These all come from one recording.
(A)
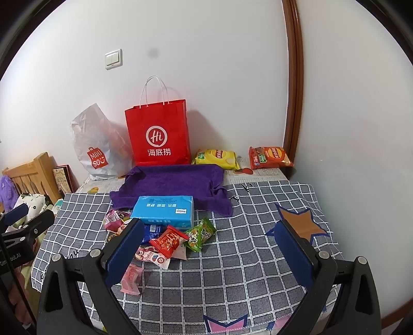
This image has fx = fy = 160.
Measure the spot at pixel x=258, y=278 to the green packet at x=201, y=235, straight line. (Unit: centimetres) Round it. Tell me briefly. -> About 16 centimetres, straight-line.
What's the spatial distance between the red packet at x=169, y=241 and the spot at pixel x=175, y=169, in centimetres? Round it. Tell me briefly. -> Best guess: 35 centimetres.
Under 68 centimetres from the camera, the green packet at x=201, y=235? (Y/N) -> Y
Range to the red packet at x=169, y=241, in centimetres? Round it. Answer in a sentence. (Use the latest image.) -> The camera is 30 centimetres from the red packet at x=169, y=241.
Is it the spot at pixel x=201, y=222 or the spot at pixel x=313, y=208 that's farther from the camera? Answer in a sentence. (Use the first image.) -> The spot at pixel x=313, y=208 is more distant.
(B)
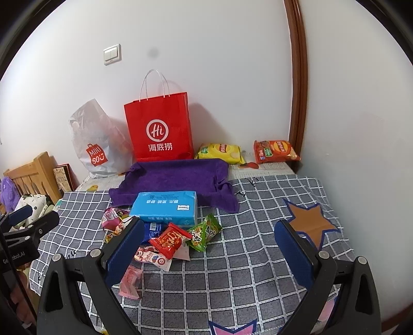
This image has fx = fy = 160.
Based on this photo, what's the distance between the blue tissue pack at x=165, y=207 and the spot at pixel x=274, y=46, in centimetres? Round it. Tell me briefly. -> Roughly 74 centimetres.
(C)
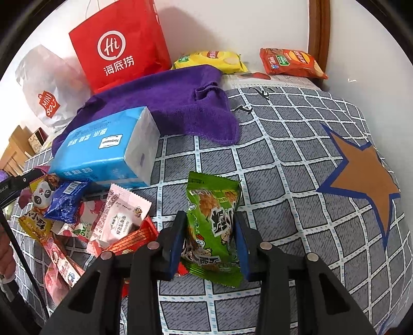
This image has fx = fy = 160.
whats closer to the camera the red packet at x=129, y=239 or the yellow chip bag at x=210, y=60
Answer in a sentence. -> The red packet is closer to the camera.
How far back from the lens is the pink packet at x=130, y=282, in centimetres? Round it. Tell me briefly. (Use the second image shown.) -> 22 centimetres, roughly.
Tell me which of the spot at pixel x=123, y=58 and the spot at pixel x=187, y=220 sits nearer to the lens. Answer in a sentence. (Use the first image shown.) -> The spot at pixel x=187, y=220 is nearer the lens.
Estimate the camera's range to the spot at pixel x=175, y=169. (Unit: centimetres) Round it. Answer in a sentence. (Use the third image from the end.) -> The depth is 61 centimetres.
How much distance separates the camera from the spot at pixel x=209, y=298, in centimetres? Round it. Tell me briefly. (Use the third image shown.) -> Around 9 centimetres.
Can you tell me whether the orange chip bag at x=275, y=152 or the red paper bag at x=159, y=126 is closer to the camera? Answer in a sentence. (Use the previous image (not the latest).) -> That's the red paper bag.
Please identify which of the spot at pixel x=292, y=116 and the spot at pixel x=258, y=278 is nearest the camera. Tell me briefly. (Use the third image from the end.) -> Closer: the spot at pixel x=258, y=278
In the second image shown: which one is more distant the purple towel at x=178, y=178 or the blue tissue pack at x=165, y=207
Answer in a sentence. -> I'd go with the purple towel.
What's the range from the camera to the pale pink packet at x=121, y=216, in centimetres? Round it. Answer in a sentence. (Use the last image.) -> The pale pink packet at x=121, y=216 sits about 13 centimetres away.
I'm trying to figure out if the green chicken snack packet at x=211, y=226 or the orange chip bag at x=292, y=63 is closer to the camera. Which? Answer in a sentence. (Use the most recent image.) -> That's the green chicken snack packet.
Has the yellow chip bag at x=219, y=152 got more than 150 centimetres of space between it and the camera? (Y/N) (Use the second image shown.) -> N
